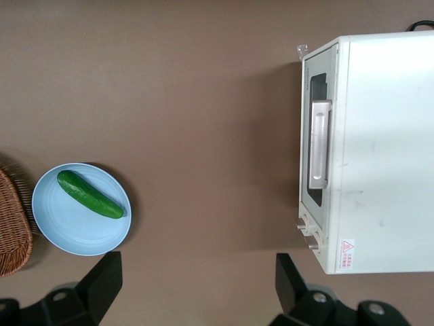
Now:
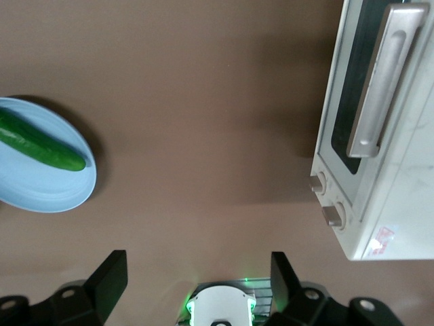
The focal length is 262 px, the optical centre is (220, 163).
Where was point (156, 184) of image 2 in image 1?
[176, 232]
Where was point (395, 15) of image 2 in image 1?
[315, 105]
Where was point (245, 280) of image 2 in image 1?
out of view
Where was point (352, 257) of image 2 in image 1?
[328, 271]
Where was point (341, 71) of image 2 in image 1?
[306, 140]
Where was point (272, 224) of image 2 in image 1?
[274, 271]
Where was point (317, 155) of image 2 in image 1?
[301, 202]
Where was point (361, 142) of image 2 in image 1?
[314, 177]
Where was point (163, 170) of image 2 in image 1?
[182, 219]
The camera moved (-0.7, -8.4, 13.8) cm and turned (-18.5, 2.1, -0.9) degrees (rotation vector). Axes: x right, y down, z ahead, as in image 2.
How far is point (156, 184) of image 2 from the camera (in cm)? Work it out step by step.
Same point in image 1: (176, 232)
Lens distortion: small
With the camera's turn undone = (176, 232) rotated by (18.5, -2.1, 0.9) degrees = (167, 145)
Shift in y = 145 - 184 = -39 px
Pixels from centre = 145 - 163 = -18 px
Depth = (focal length * move down - pixels from centre * move ahead) / shift = (262 * (-8.4) - (-18) * 13.8) / (-39) = (-2200.8 - (-248.4)) / (-39) = -1952.4 / (-39) = 50.1 cm
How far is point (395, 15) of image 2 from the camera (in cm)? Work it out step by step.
Same point in image 1: (315, 105)
Lens distortion: small
With the camera's turn undone = (315, 105) rotated by (18.5, -2.1, 0.9) degrees = (318, 9)
Shift in x = 318 - 395 = -77 px
Pixels from centre = 318 - 220 = 98 px
Depth = (focal length * move right - pixels from centre * move ahead) / shift = (262 * (-0.7) - 98 * 13.8) / (-77) = (-183.4 - 1352.4) / (-77) = -1535.8 / (-77) = 19.9 cm
